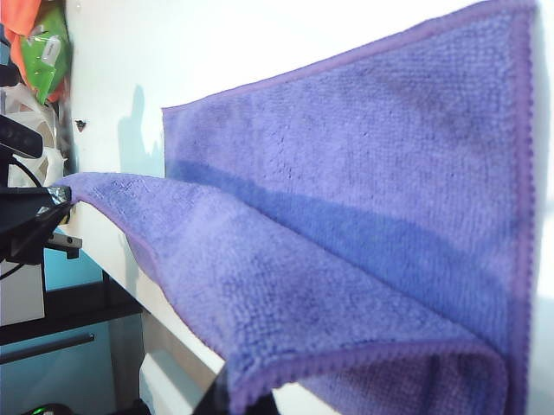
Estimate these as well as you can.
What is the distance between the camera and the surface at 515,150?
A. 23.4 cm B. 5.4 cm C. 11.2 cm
C.
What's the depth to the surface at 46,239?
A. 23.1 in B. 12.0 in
B.
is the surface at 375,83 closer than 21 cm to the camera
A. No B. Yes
B.
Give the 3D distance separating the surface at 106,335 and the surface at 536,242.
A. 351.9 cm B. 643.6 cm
A.
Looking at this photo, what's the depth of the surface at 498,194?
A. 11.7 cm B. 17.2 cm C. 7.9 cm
A.
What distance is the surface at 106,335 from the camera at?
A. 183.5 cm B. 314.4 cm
B.
